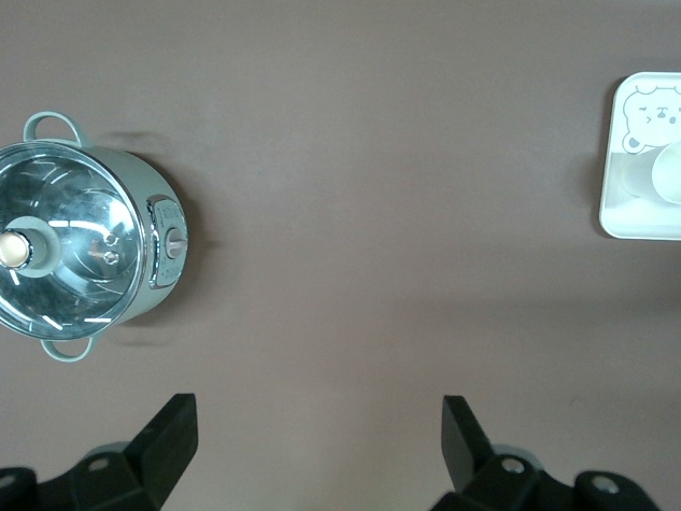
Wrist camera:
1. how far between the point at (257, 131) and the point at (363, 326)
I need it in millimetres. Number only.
324
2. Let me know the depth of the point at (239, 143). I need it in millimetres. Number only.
604
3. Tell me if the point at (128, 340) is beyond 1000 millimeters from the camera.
No.
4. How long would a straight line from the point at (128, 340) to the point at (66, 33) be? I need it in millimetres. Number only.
457
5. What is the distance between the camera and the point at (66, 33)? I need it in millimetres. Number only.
598
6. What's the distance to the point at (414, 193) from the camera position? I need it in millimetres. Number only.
596
